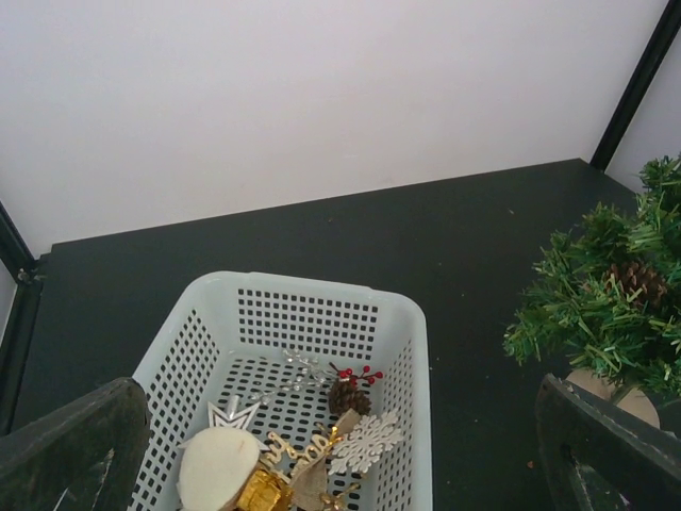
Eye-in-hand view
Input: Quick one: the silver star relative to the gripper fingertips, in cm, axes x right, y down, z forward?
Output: [-11.5, 13.9, 34.3]
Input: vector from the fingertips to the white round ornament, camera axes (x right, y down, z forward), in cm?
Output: [-11.4, 16.1, 28.6]
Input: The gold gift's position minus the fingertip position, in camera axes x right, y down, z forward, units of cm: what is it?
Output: [-6.8, 16.9, 26.2]
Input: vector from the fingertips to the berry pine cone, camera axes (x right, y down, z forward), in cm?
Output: [0.8, 11.3, 34.5]
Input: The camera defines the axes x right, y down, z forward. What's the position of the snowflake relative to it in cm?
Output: [2.3, 17.5, 39.6]
